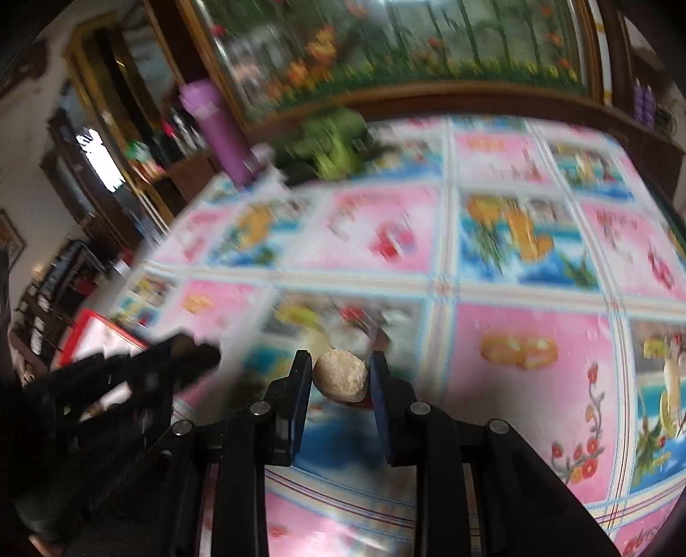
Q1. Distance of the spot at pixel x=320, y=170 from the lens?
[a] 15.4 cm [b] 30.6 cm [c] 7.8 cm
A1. [b]

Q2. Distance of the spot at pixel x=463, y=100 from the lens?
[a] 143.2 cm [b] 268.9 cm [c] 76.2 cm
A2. [c]

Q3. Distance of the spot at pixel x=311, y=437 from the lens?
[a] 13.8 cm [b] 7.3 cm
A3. [a]

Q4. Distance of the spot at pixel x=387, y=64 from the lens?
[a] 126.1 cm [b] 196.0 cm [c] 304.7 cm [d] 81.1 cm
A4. [d]

